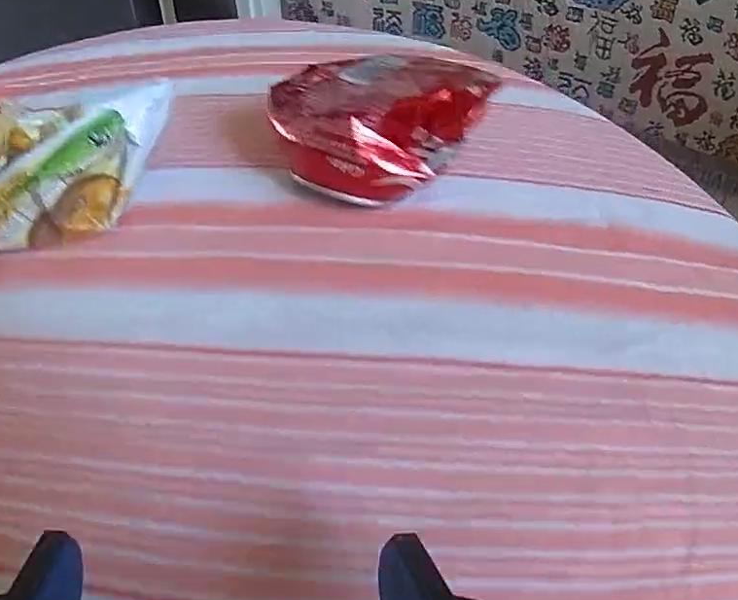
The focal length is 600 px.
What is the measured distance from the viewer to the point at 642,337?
19.8 centimetres

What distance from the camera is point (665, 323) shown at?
0.674 ft

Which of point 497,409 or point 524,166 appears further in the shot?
point 524,166

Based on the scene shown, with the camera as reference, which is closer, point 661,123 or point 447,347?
point 447,347

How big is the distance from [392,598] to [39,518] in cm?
9.6

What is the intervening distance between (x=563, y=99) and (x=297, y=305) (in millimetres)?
240

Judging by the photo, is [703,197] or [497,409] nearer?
[497,409]

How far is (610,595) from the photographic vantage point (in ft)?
0.43

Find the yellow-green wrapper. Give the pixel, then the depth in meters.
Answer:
(45,176), 0.188 meters

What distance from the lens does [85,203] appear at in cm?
19.9

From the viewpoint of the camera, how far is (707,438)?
17.0 cm

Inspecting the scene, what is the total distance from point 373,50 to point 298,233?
20.8 cm

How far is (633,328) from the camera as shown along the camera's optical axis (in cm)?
20.2

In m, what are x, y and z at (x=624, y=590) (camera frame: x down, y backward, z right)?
(0.070, -0.133, 0.070)

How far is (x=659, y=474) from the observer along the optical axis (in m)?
0.16

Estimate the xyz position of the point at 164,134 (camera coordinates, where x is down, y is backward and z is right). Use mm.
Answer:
(-85, -281, -98)

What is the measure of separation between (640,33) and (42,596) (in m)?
0.82

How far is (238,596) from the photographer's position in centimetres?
12.5
